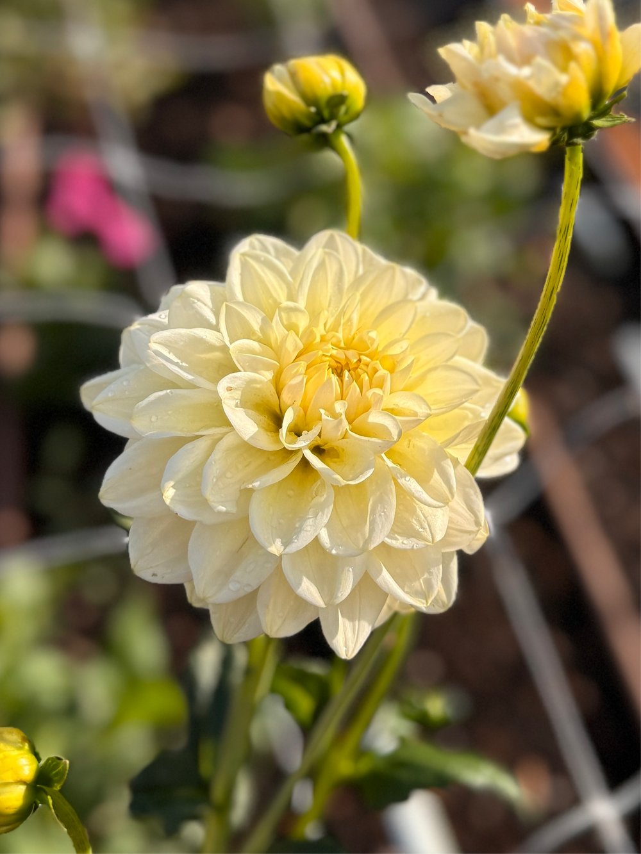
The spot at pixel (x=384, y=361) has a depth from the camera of 270 mm.
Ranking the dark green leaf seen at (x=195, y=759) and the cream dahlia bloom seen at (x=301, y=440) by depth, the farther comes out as the dark green leaf.
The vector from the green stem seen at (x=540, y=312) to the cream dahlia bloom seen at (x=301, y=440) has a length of 60 mm.
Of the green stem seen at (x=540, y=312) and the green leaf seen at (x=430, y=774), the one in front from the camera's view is the green stem.
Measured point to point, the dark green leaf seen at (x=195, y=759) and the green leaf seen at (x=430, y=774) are 70 mm apart.
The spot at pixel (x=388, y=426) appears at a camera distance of 256 mm.
